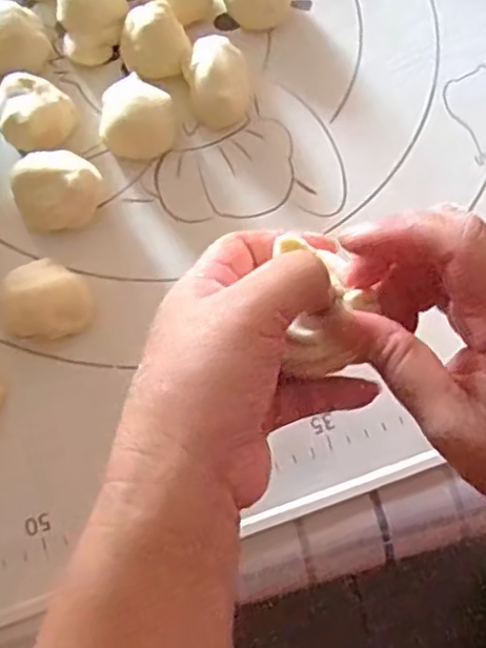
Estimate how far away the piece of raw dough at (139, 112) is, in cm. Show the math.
Endpoints: (136, 75), (136, 162)
Real size ≈ 5.1 cm
Size in pixels = 162 − 75 = 87 px
Focal length ≈ 680 px
Depth = focal length × real size / size in pixels = 680 × 5.1 / 87 = 39.9 cm
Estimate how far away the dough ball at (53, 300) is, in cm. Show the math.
Endpoints: (0, 301), (95, 301)
Real size ≈ 5.1 cm
Size in pixels = 95 − 0 = 95 px
Depth = focal length × real size / size in pixels = 680 × 5.1 / 95 = 36.5 cm
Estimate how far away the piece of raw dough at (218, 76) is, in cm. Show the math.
Endpoints: (217, 34), (217, 130)
Real size ≈ 5.8 cm
Size in pixels = 130 − 34 = 96 px
Depth = focal length × real size / size in pixels = 680 × 5.8 / 96 = 41.1 cm
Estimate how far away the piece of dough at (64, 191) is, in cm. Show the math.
Endpoints: (11, 191), (108, 191)
Real size ≈ 5.4 cm
Size in pixels = 108 − 11 = 97 px
Depth = focal length × real size / size in pixels = 680 × 5.4 / 97 = 37.9 cm
